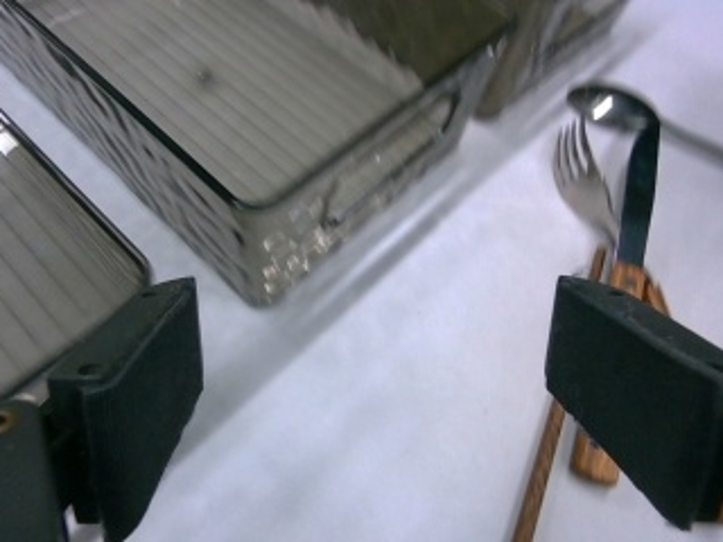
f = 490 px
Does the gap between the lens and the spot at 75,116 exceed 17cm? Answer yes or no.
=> yes
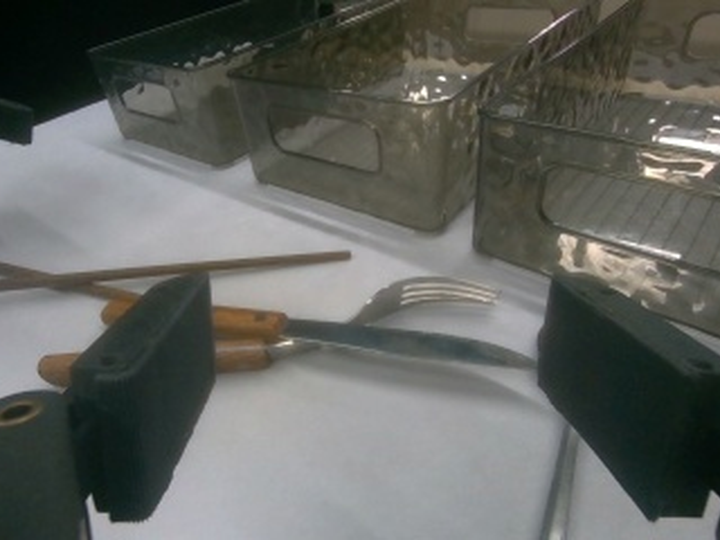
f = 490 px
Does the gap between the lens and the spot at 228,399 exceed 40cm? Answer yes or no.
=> no
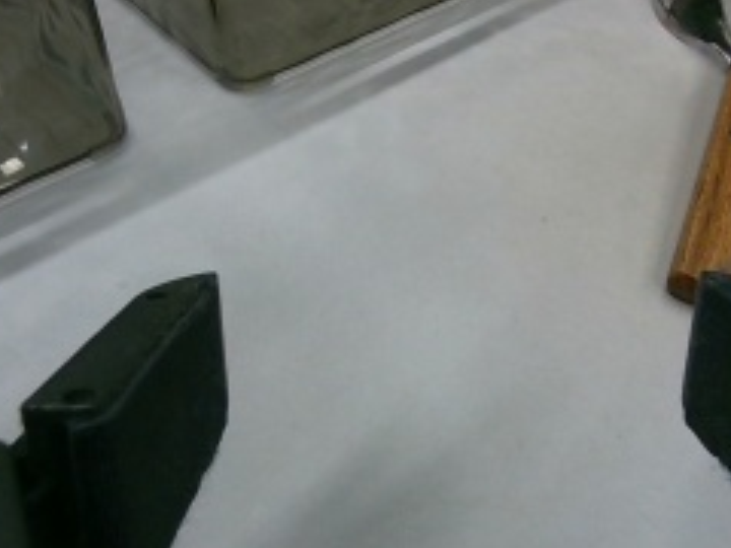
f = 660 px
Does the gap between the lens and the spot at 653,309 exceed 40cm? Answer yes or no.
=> no
